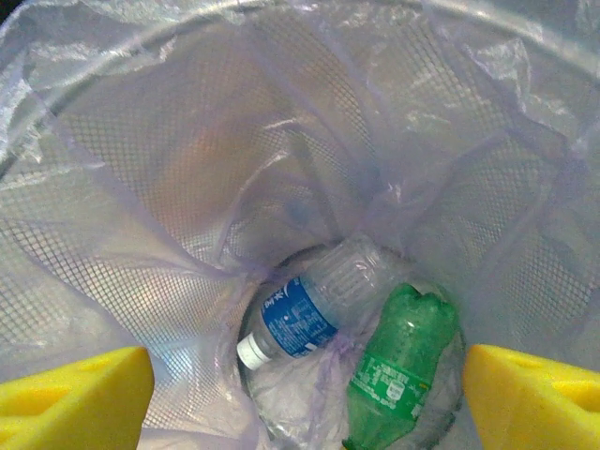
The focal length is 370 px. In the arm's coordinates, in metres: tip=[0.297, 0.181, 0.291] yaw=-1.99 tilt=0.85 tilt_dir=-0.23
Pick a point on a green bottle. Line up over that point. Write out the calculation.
Green bottle: at (397, 366)
Spot straight below the gripper: (363, 370)
Error right in the picture ≈ 0.027 m
Error up in the picture ≈ 0.003 m
Picture right, in the arm's axes = (cos(yaw), sin(yaw)) = (cos(-1.99), sin(-1.99)) = (-0.407, -0.913)
Picture up, in the arm's axes = (-sin(yaw), cos(yaw)) = (0.913, -0.407)
Move = error right · picture right + error up · picture up = 0.027 · (-0.407, -0.913) + 0.003 · (0.913, -0.407) = (-0.008, -0.026) m
Goal = tip + move = (0.297, 0.181) + (-0.008, -0.026) = (0.289, 0.155) m
Distance to move = √((-0.008)² + (-0.026)²) = 0.027 m
Lined up before the move (within 0.02 m)? 0.027 ≥ 0.02, so no
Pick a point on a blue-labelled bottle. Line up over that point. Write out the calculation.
Blue-labelled bottle: at (300, 320)
Spot straight below the gripper: (363, 370)
Error right in the picture ≈ -0.051 m
Error up in the picture ≈ 0.041 m
Picture right, in the arm's axes = (cos(yaw), sin(yaw)) = (cos(-1.99), sin(-1.99)) = (-0.407, -0.913)
Picture up, in the arm's axes = (-sin(yaw), cos(yaw)) = (0.913, -0.407)
Move = error right · picture right + error up · picture up = -0.051 · (-0.407, -0.913) + 0.041 · (0.913, -0.407) = (0.058, 0.030) m
Goal = tip + move = (0.297, 0.181) + (0.058, 0.030) = (0.355, 0.211) m
Distance to move = √(0.058² + 0.030²) = 0.065 m
Lined up before the move (within 0.02 m)? 0.065 ≥ 0.02, so no
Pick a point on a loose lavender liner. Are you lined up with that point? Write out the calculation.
Loose lavender liner: at (141, 187)
Spot straight below the gripper: (363, 370)
Error right in the picture ≈ -0.099 m
Error up in the picture ≈ 0.089 m
Picture right, in the arm's axes = (cos(yaw), sin(yaw)) = (cos(-1.99), sin(-1.99)) = (-0.407, -0.913)
Picture up, in the arm's axes = (-sin(yaw), cos(yaw)) = (0.913, -0.407)
Move = error right · picture right + error up · picture up = -0.099 · (-0.407, -0.913) + 0.089 · (0.913, -0.407) = (0.122, 0.054) m
Goal = tip + move = (0.297, 0.181) + (0.122, 0.054) = (0.419, 0.235) m
Distance to move = √(0.122² + 0.054²) = 0.133 m
Lined up (within 0.02 m)? 0.133 ≥ 0.02, so no
